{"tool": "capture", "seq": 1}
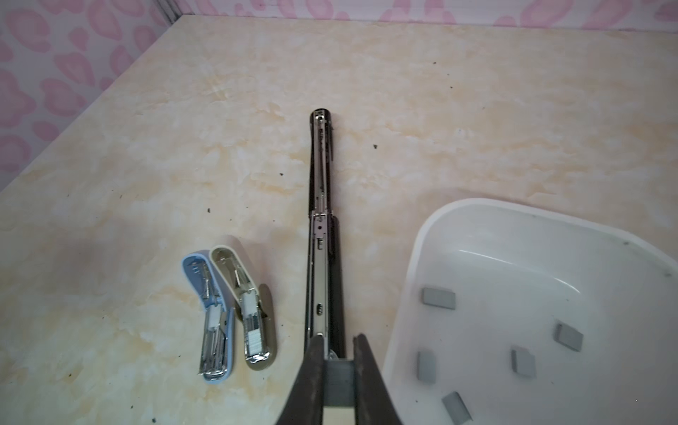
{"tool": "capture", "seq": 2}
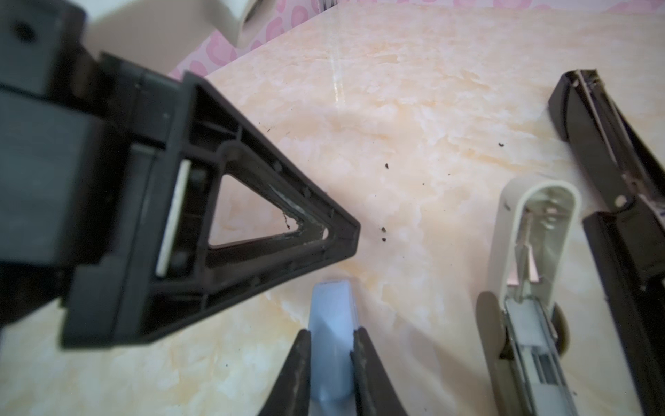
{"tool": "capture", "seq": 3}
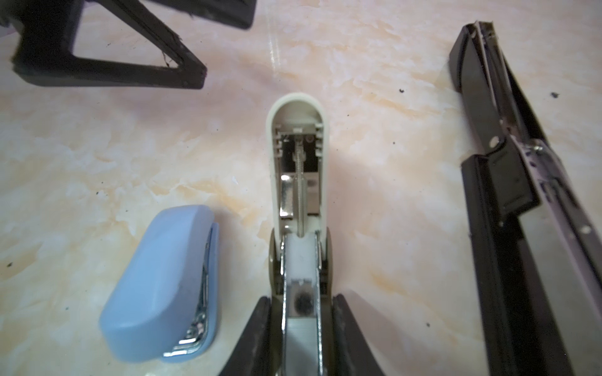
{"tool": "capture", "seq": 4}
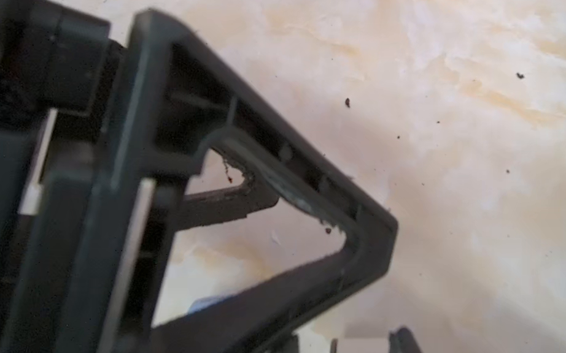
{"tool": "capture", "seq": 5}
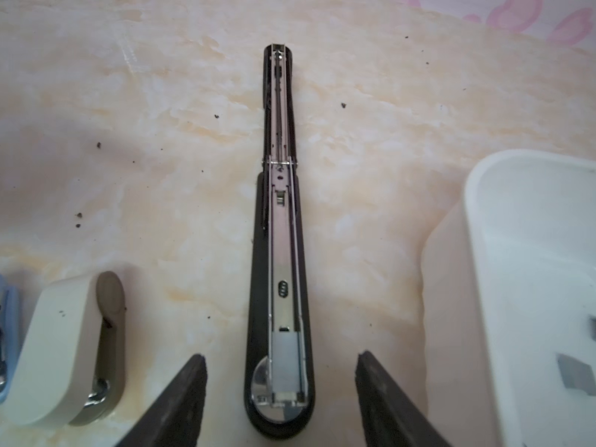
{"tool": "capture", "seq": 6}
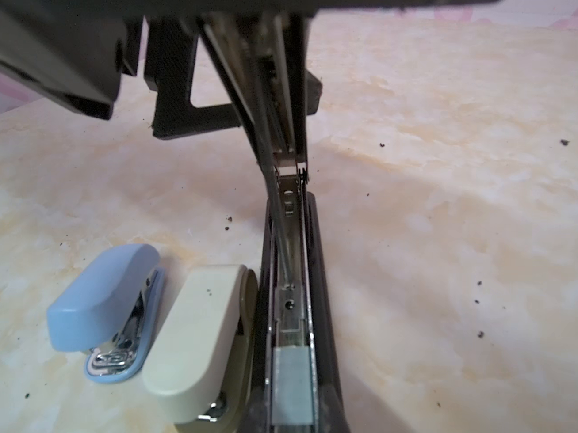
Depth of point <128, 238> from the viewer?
It's 19.7 cm away.

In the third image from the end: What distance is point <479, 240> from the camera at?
The camera is 17.7 cm from point <479, 240>.

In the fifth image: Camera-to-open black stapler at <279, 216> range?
About 15.0 cm from the camera.

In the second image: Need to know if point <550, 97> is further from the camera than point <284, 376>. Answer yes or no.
yes

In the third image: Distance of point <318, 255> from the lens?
Estimated at 8.4 cm.

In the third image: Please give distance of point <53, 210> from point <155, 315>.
About 13.0 cm apart.

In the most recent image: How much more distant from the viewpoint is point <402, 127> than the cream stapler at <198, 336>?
About 15.3 cm further away.

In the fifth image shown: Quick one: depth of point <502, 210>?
Roughly 17.2 cm from the viewpoint.

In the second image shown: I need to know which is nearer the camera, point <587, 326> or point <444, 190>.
It's point <587, 326>.

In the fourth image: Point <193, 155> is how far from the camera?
About 6.5 cm.

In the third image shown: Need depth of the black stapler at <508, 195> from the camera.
That's 10.6 cm.

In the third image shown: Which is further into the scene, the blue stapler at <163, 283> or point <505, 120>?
My answer is point <505, 120>.

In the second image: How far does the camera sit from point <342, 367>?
8.4 cm or so.

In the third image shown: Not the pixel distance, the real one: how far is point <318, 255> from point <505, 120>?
roughly 13.5 cm

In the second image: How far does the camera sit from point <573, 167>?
It's about 17.9 cm away.

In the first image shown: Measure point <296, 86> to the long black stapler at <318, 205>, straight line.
The distance is about 23.1 cm.

